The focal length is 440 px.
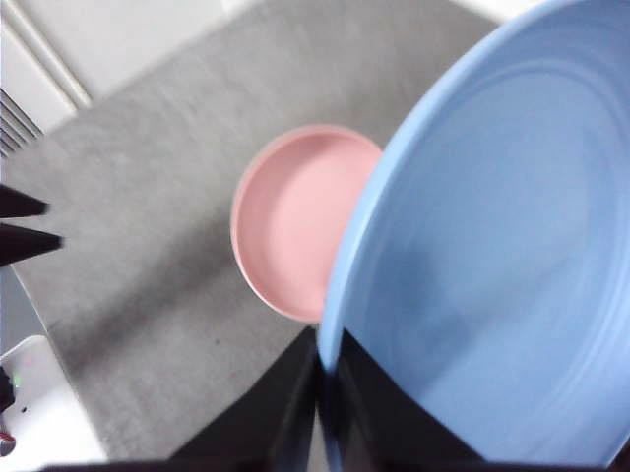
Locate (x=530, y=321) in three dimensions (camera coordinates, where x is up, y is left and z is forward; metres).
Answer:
(-0.035, -0.084, 0.180)

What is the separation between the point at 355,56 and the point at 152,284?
0.455 meters

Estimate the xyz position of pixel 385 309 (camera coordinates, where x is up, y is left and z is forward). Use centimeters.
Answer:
(-2.4, -2.0, 14.0)

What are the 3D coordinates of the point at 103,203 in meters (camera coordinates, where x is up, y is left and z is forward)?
(0.045, 0.311, 0.633)

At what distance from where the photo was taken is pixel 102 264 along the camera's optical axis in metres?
0.581

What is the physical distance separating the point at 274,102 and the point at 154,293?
332 millimetres

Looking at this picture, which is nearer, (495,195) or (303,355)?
(303,355)

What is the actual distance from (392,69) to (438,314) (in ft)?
1.932

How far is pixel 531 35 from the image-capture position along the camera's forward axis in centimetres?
12.1

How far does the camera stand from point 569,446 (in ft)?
0.616

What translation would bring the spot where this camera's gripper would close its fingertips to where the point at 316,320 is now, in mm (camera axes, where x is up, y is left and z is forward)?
(-59, 8, 334)

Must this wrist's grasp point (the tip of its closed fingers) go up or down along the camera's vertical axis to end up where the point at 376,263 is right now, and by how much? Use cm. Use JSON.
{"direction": "up", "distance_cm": 2.1}

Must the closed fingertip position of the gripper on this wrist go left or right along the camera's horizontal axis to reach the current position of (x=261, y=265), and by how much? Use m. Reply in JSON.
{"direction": "left", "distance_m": 0.064}

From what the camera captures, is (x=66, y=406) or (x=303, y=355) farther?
(x=66, y=406)

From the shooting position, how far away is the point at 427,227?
14.1 cm

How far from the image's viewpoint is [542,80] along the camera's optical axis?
5.51 inches

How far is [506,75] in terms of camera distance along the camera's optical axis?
0.130m

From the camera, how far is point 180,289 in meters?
0.546

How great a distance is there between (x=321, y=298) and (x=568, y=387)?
300 mm

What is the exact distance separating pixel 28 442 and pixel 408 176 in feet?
1.778

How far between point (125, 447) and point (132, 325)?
13.4cm

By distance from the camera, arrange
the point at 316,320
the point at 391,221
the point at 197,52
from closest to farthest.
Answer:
the point at 391,221 < the point at 316,320 < the point at 197,52

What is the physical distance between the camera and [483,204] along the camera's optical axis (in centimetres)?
15.1

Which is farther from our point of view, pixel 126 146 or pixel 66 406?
pixel 126 146

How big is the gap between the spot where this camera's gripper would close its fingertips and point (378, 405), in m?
0.044

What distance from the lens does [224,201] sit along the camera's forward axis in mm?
605

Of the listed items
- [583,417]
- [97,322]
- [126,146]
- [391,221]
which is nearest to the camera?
[391,221]
